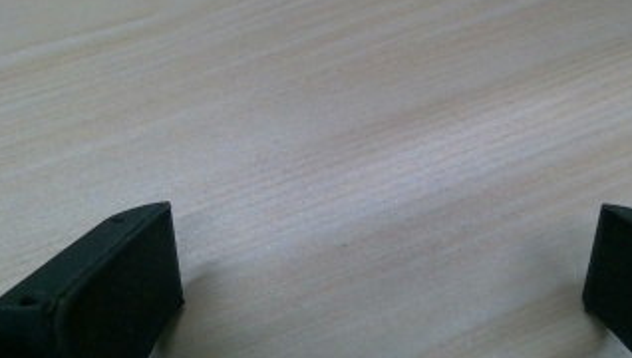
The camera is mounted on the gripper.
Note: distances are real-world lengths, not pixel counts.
> So how far is the spot at (36, 247) from the spot at (350, 329)?
~7.9 cm
> Work out how far the spot at (165, 118) is from the camera's viewpoint.
~12.5 cm
> what is distance of the spot at (148, 243) to the camera
~7.7 cm
> what is distance of the spot at (434, 341) to the camera
~9.2 cm
> Which one is more distant from the lens: the spot at (84, 0) or the spot at (350, 329)?
the spot at (84, 0)
> Is the spot at (229, 156) out past 9 cm from the camera? Yes or no?
yes
> Checking: how far is the spot at (36, 247) from my camera right now?
~10.9 cm
